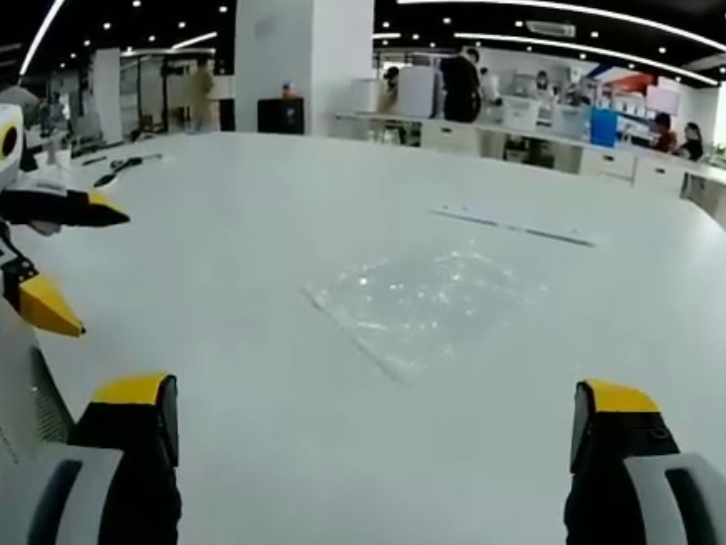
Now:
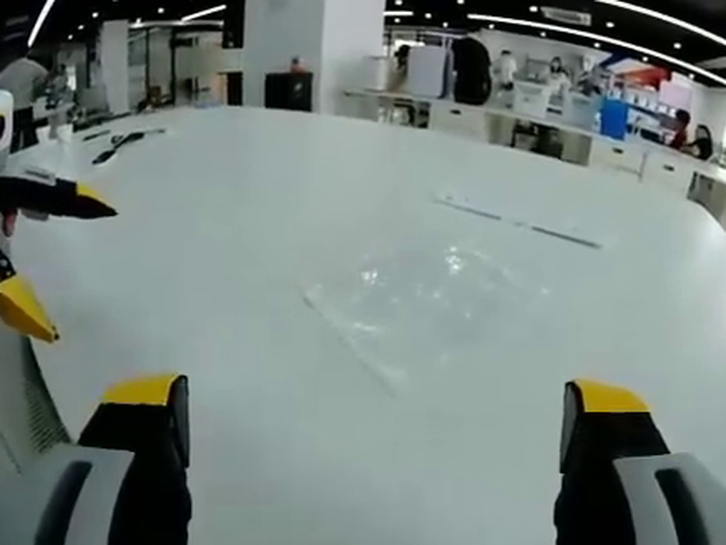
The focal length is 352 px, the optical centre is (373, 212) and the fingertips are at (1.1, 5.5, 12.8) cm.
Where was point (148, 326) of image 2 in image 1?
[157, 330]
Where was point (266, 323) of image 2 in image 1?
[274, 325]
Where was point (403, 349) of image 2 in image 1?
[410, 346]
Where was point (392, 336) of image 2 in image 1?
[399, 334]
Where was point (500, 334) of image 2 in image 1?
[504, 330]
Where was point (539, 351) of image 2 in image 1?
[543, 345]
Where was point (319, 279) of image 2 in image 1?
[323, 285]
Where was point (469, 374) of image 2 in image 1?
[476, 368]
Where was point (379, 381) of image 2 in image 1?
[386, 376]
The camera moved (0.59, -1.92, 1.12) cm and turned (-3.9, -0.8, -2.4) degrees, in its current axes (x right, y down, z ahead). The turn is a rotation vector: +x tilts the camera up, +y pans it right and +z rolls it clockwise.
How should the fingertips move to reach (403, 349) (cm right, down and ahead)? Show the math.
Match in image 1: (410, 346)
Lens distortion: small
With the camera's turn undone = (410, 346) rotated by (3.9, 0.8, 2.4) degrees = (409, 321)
Disparity in y = 321 − 349 = -28 px
Pixels from centre = 321 − 212 = 109 px
Depth = (focal length × move down − pixels from centre × move ahead) ÷ disparity = (352 × (-1.92) − 109 × 1.12) ÷ (-28) = (-675.84 − 122.08) ÷ (-28) = -797.92 ÷ (-28) = 28.5 cm
Right of the camera ≈ 2.6 cm
Down from the camera ≈ 11.7 cm
Offset = (right, down, depth) − fingertips = (2.6, 11.7, 28.5) − (1.1, 5.5, 12.8) = (1.5, 6.2, 15.7) cm
Between the fingers? no
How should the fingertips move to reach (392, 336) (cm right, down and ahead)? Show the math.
Match in image 1: (399, 334)
Lens distortion: small
With the camera's turn undone = (399, 334) rotated by (3.9, 0.8, 2.4) degrees = (399, 309)
Disparity in y = 309 − 336 = -27 px
Pixels from centre = 309 − 212 = 97 px
Depth = (focal length × move down − pixels from centre × move ahead) ÷ disparity = (352 × (-1.92) − 97 × 1.12) ÷ (-27) = (-675.84 − 108.64) ÷ (-27) = -784.48 ÷ (-27) = 29.1 cm
Right of the camera ≈ 1.7 cm
Down from the camera ≈ 10.7 cm
Offset = (right, down, depth) − fingertips = (1.7, 10.7, 29.1) − (1.1, 5.5, 12.8) = (0.6, 5.2, 16.3) cm
Between the fingers? no
